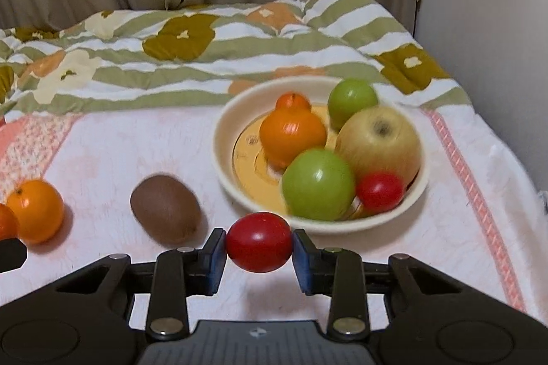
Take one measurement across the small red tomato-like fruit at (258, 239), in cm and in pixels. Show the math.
Real size ≈ 2.8 cm
Opposite edges: (258, 212), (258, 273)
Size in the image = 273 - 212 = 61 px
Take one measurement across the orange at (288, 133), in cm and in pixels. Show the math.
Real size ≈ 5.4 cm
Opposite edges: (263, 148), (318, 117)
Size in the image = sqrt((318 - 263)^2 + (148 - 117)^2) = 63 px
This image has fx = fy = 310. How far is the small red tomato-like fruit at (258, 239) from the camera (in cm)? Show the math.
Depth = focal length * real size / size in the image = 310 * 2.8 / 61 = 14.2 cm
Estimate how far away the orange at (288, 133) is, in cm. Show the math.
Depth = focal length * real size / size in the image = 310 * 5.4 / 63 = 26.6 cm
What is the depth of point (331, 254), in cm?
10.1
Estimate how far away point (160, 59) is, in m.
0.858
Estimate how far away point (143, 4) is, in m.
1.110
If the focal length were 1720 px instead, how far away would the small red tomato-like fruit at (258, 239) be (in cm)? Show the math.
Depth = focal length * real size / size in the image = 1720 * 2.8 / 61 = 79.0 cm
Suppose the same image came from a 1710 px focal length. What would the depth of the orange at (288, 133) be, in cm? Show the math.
Depth = focal length * real size / size in the image = 1710 * 5.4 / 63 = 146.6 cm
